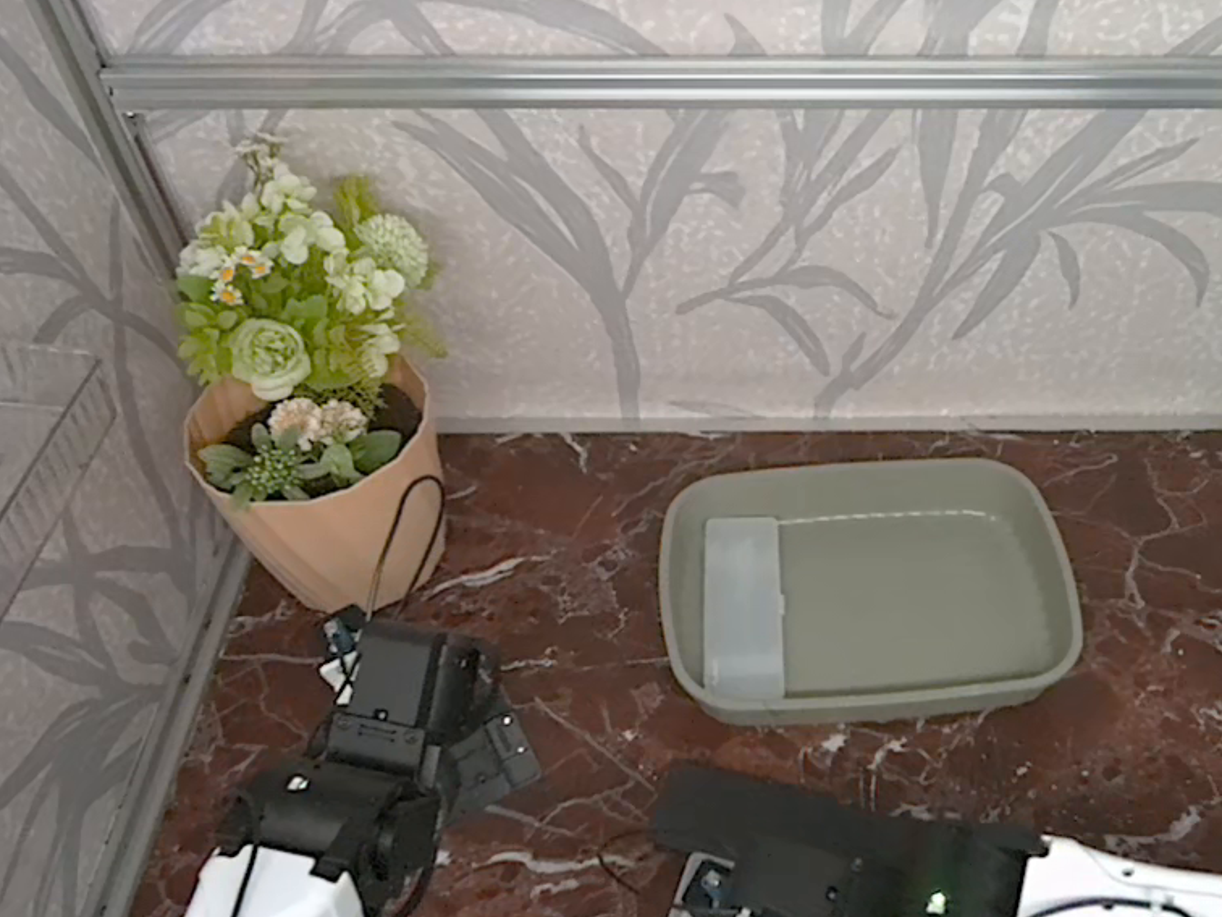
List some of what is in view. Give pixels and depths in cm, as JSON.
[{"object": "translucent white pencil case", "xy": [741, 605], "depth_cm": 106.6}]
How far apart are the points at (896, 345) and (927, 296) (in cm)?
6.4
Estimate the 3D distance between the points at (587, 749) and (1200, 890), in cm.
60.9
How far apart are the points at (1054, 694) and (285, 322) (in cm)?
69.1
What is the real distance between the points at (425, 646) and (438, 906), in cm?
38.8
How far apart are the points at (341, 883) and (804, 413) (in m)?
0.827
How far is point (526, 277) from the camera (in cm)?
113.4
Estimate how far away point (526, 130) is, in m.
1.016
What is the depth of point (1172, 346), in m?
1.211
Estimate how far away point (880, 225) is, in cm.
109.7
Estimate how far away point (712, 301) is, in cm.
116.3
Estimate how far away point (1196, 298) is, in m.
1.169
